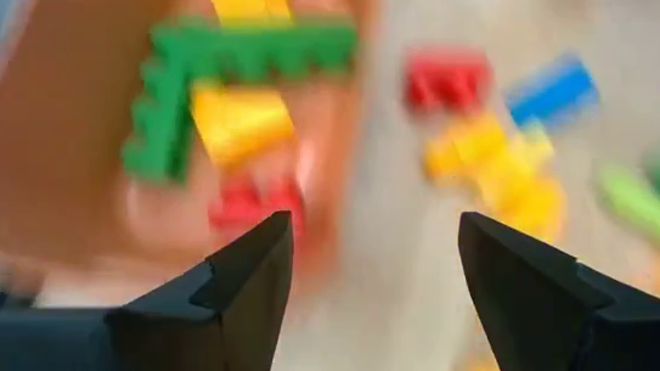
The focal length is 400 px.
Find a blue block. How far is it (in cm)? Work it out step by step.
Location: (562, 90)
Opposite edges: (513, 119), (588, 74)
Span in the image = sqrt((588 - 513)**2 + (119 - 74)**2) = 87 px
Physical span ~ 6.6 cm
Depth = focal length * physical span / span in the image = 400 * 6.6 / 87 = 30.3 cm
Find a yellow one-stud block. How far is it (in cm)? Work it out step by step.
Location: (240, 116)
Opposite edges: (198, 132), (281, 98)
Span in the image = sqrt((281 - 198)**2 + (132 - 98)**2) = 90 px
Physical span ~ 6.3 cm
Depth = focal length * physical span / span in the image = 400 * 6.3 / 90 = 28.0 cm
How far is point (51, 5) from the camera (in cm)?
21.7
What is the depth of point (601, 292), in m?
0.064
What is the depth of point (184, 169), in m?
0.292
